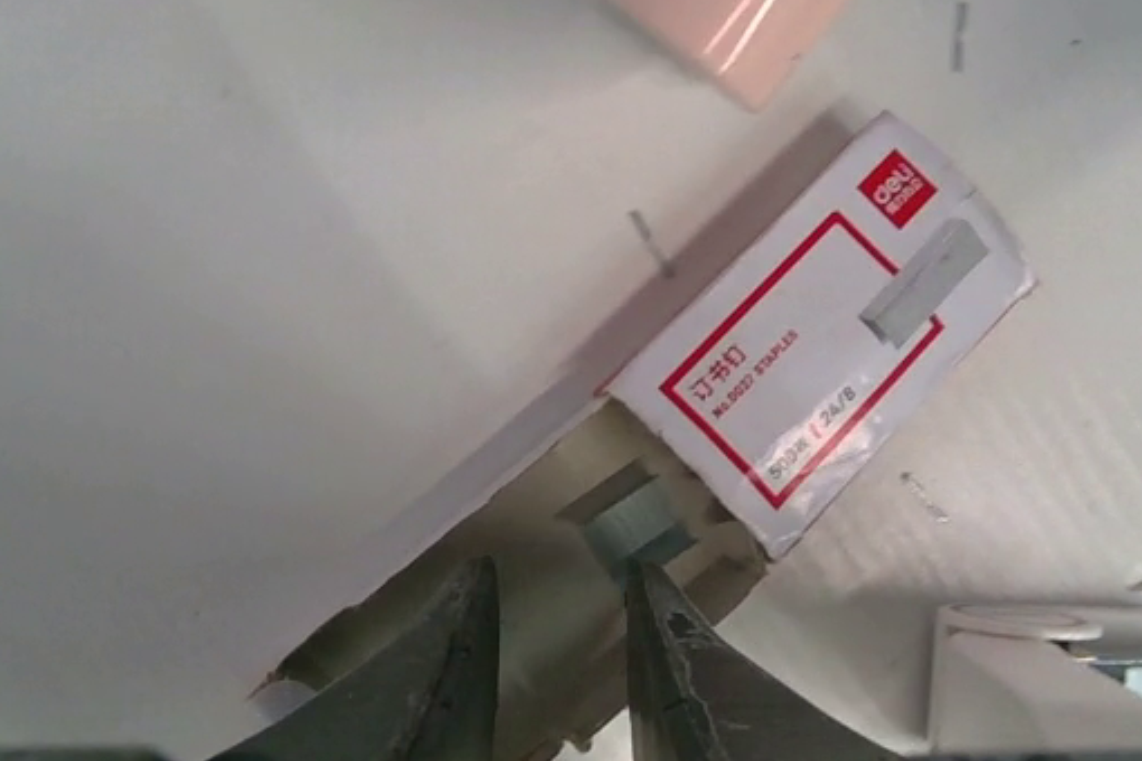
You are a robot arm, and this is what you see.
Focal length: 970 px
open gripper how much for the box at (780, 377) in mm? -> 37 millimeters
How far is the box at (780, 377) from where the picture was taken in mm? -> 151 millimeters
